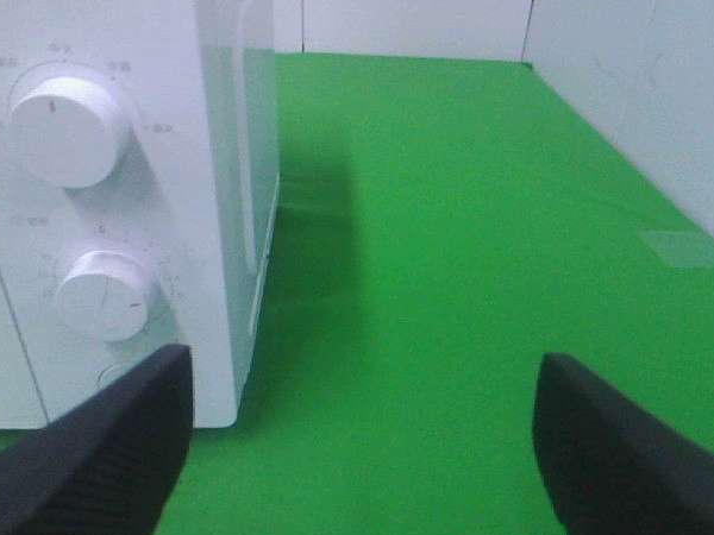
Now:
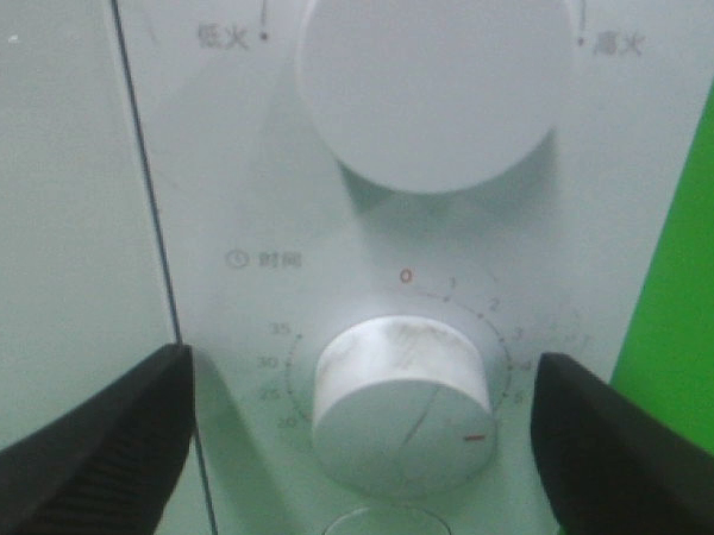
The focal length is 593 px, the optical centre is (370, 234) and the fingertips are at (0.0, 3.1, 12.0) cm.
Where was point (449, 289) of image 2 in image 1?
[125, 236]
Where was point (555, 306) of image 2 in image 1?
[181, 245]
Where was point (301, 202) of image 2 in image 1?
[43, 193]
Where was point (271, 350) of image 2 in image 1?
[43, 268]
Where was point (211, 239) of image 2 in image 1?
[4, 210]
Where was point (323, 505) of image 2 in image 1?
[81, 344]
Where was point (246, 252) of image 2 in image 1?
[21, 218]
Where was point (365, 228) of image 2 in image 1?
[75, 206]
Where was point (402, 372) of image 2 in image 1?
[92, 271]
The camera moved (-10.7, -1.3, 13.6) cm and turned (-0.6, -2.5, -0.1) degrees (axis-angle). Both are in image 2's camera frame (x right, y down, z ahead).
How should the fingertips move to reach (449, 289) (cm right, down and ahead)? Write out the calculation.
Match in image 1: (125, 236)
Lens distortion: small
Corrected for the turn = (125, 236) rotated by (0.6, 2.5, 0.1) degrees = (155, 229)
Disparity in x = 155 - 449 = -294 px
Pixels from centre = 155 - 370 = -215 px
Depth = (focal length * move right - pixels from centre * move ahead) / disparity = (593 * (-10.7) - (-215) * 13.6) / (-294) = (-6345.1 - (-2924)) / (-294) = -3421.1 / (-294) = 11.6 cm
Right of the camera = (x - centre x) * depth / focal length = (449 - 370) * 11.6 / 593 = 1.5 cm
Down from the camera = (y - centre y) * depth / focal length = (289 - 234) * 11.6 / 593 = 1.1 cm
Offset = (right, down, depth) - fingertips = (1.5, 1.1, 11.6) - (0.0, 3.1, 12.0) = (1.5, -2.0, -0.4) cm
Between the fingers? no
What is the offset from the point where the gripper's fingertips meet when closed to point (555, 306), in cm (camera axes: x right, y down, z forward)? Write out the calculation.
Match in image 1: (181, 245)
Lens distortion: small
Corrected for the turn = (181, 245) rotated by (0.6, 2.5, 0.1) degrees = (209, 238)
Disparity in x = 209 - 555 = -346 px
Pixels from centre = 209 - 370 = -161 px
Depth = (focal length * move right - pixels from centre * move ahead) / disparity = (593 * (-10.7) - (-161) * 13.6) / (-346) = (-6345.1 - (-2189.6)) / (-346) = -4155.5 / (-346) = 12.0 cm
Right of the camera = (x - centre x) * depth / focal length = (555 - 370) * 12.0 / 593 = 3.7 cm
Down from the camera = (y - centre y) * depth / focal length = (306 - 234) * 12.0 / 593 = 1.5 cm
Offset = (right, down, depth) - fingertips = (3.7, 1.5, 12.0) - (0.0, 3.1, 12.0) = (3.7, -1.6, 0.0) cm
Between the fingers? maybe
